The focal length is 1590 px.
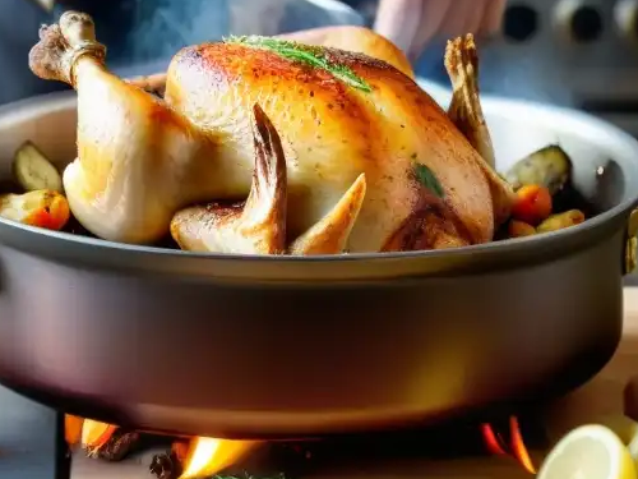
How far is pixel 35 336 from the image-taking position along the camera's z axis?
1.13 meters

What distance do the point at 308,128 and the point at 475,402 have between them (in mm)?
231

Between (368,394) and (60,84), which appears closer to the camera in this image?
(368,394)

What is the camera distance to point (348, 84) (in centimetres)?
120

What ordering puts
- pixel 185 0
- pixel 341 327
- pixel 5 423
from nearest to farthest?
pixel 341 327, pixel 5 423, pixel 185 0

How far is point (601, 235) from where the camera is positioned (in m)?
1.13

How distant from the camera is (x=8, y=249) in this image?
1.12 metres

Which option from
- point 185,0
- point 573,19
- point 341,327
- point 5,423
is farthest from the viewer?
point 573,19

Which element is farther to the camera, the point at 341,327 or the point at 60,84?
the point at 60,84

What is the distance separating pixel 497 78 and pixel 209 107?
1938mm

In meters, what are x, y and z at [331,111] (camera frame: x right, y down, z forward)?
(0.01, -0.09, 1.17)

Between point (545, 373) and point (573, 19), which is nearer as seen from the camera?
point (545, 373)

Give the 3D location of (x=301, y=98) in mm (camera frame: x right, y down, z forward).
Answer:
(-13, -104, 1176)

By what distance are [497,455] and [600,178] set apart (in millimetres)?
294

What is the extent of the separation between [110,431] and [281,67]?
304 millimetres

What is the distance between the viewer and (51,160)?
1.40 meters

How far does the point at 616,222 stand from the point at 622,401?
24 cm

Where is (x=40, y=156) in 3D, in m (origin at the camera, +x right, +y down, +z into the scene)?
(-0.24, -0.07, 1.35)

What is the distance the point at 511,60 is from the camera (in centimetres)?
299

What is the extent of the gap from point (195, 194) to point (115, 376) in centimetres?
16

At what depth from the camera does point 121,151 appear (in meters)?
1.15

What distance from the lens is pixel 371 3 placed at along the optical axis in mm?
2212

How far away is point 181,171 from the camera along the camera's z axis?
1.17 m
